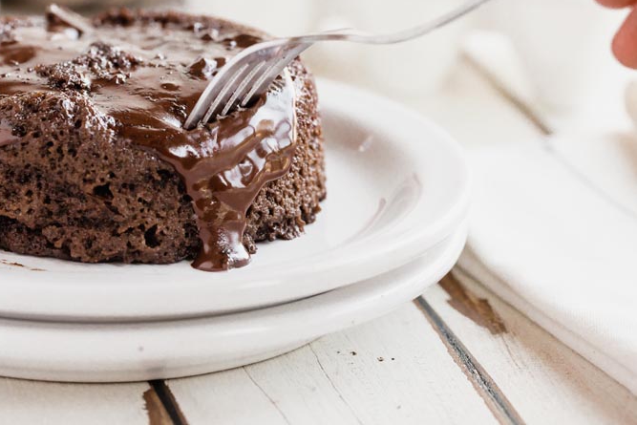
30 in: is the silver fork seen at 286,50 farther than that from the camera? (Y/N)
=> N
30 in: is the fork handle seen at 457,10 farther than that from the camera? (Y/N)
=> N
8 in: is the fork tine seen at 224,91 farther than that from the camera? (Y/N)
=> Y
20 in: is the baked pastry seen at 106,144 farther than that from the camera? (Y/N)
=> N
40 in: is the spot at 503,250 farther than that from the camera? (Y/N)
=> N
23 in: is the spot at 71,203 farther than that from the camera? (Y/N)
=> N
